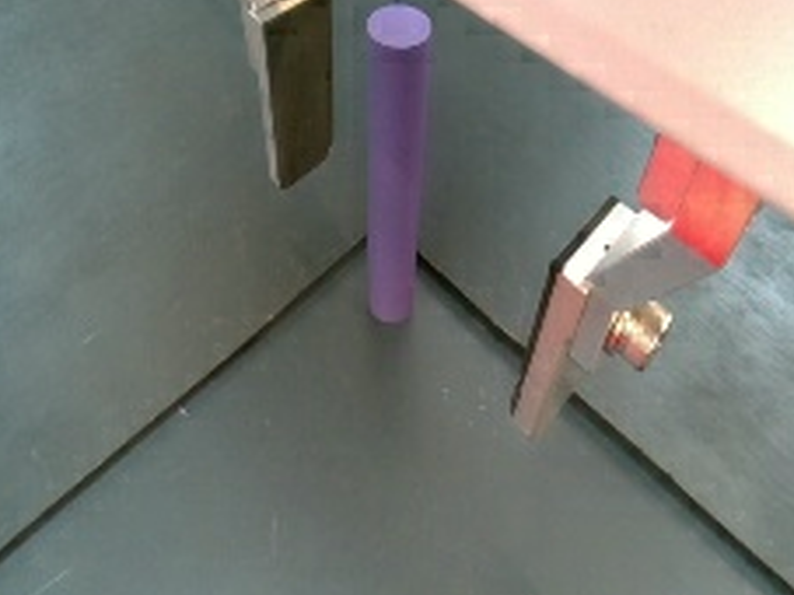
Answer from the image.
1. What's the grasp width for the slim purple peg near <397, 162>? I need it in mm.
Around 29 mm across.
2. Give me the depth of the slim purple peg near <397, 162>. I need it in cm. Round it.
30 cm, roughly.
